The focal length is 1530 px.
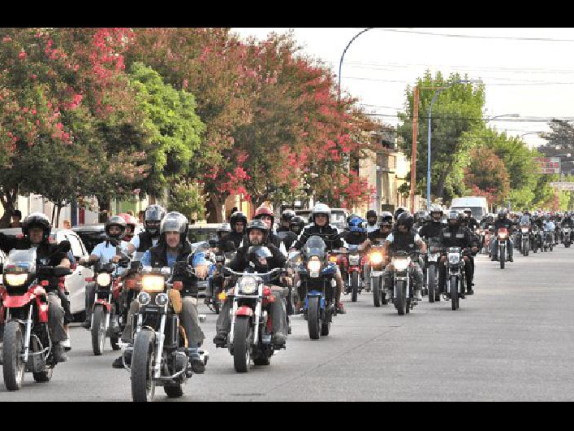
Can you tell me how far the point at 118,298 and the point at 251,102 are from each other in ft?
109

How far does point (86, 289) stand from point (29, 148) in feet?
49.2

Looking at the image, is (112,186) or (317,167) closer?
(112,186)

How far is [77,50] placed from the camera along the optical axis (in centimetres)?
3209

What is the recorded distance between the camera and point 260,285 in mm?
16594

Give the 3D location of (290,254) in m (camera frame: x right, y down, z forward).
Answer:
(0.05, 0.56, 22.22)

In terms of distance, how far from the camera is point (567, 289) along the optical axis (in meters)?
34.8

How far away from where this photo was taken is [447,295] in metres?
27.8

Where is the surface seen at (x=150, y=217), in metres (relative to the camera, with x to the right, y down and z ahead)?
(-1.52, 0.02, 17.06)

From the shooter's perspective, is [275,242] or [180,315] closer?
[180,315]

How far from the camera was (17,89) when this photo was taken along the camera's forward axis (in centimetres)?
3061

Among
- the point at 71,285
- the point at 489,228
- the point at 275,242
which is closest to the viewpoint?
the point at 275,242

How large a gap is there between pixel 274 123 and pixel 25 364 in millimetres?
38588

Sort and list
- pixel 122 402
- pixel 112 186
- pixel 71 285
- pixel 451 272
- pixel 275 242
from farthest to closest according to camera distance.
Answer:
pixel 112 186 > pixel 451 272 > pixel 71 285 > pixel 275 242 > pixel 122 402

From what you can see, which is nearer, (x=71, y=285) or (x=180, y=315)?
(x=180, y=315)

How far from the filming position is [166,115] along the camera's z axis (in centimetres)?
4434

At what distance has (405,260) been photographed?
2572 centimetres

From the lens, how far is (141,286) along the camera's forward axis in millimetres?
13797

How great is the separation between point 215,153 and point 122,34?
13098 millimetres

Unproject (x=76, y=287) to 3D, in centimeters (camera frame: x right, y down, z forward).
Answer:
(-326, 112, 2377)

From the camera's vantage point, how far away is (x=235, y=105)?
48.1 metres

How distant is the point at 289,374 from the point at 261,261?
1.55 m

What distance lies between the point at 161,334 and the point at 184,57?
1333 inches
